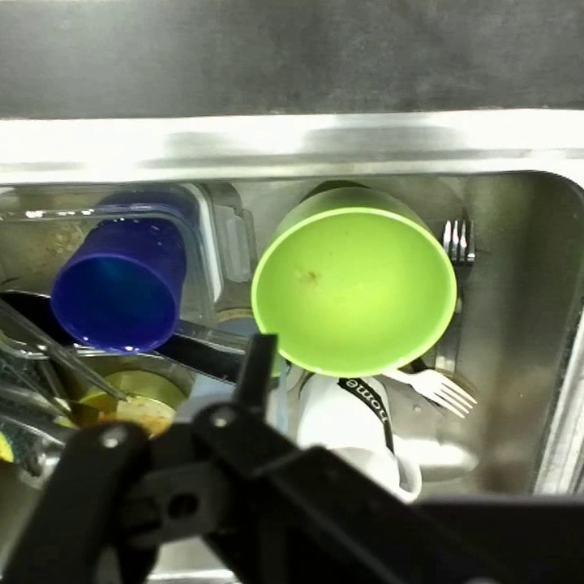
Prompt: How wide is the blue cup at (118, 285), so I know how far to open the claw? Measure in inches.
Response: 3.3 inches

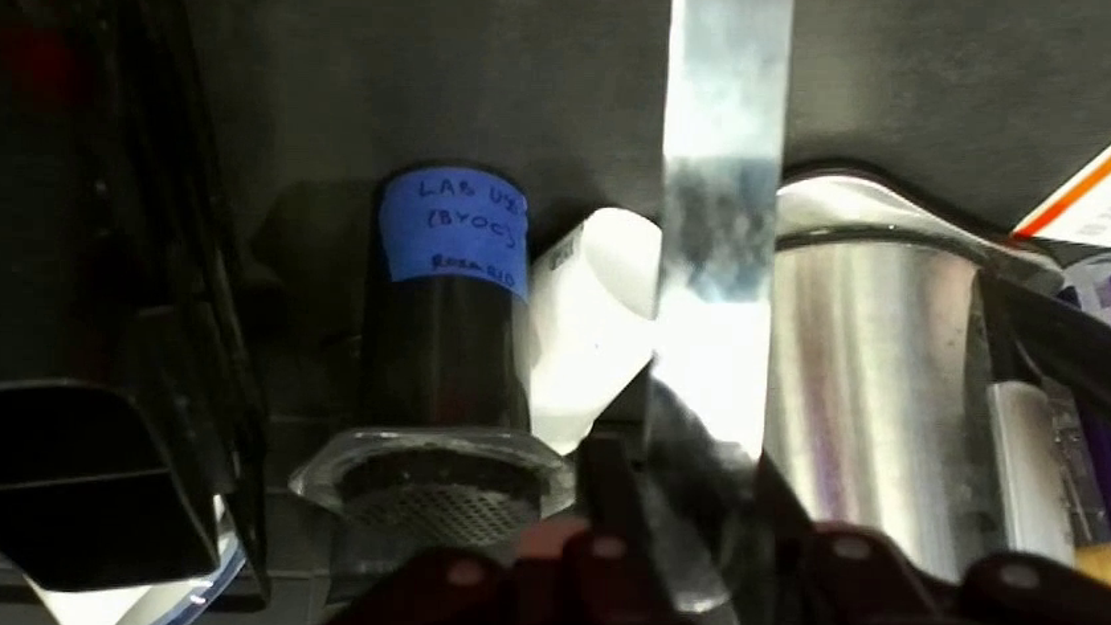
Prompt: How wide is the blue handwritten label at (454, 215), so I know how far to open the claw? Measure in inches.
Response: 2.2 inches

